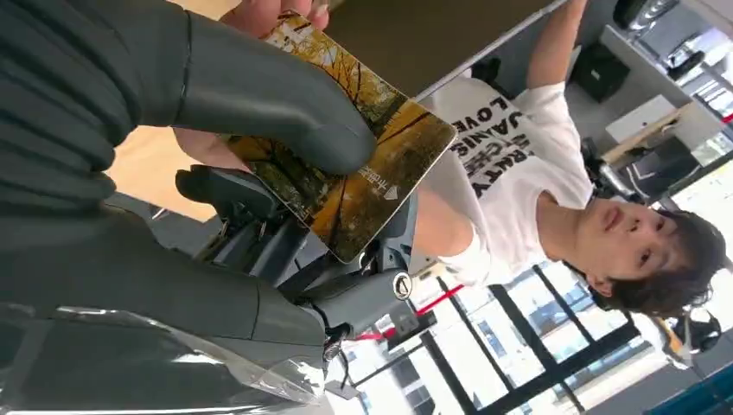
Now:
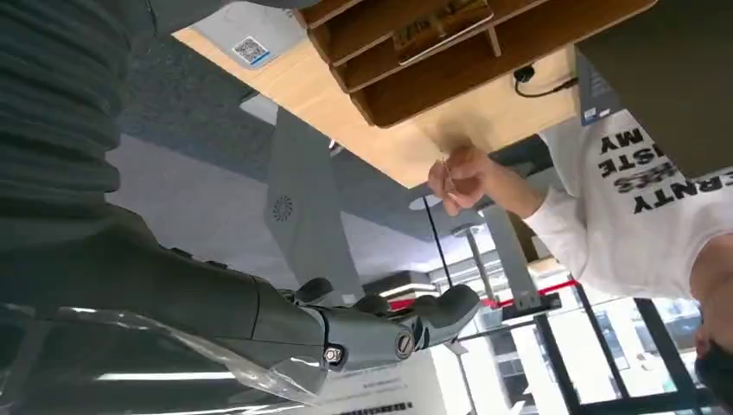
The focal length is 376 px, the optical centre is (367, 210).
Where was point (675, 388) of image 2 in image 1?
[544, 369]
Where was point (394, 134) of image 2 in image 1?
[146, 150]
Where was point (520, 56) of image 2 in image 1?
out of view
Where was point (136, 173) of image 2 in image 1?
out of view
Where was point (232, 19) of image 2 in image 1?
out of view
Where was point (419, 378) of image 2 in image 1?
out of view
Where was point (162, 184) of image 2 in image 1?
out of view
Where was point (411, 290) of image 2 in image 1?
hidden
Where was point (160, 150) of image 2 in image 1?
out of view
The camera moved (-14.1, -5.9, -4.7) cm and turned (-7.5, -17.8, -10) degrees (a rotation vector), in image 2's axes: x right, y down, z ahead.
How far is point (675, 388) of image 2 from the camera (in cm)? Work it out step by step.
In image 1: (544, 369)
Lens distortion: small
Without the rotation = (544, 369) rotated by (7.5, 17.8, 10) degrees = (666, 383)
Shift in x = 666 - 675 = -9 px, too small to triangulate
Estimated depth ~ 403.2 cm
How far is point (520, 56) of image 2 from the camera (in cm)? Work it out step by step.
In image 1: out of view, so can't triangulate
Estimated depth ~ 24.3 cm
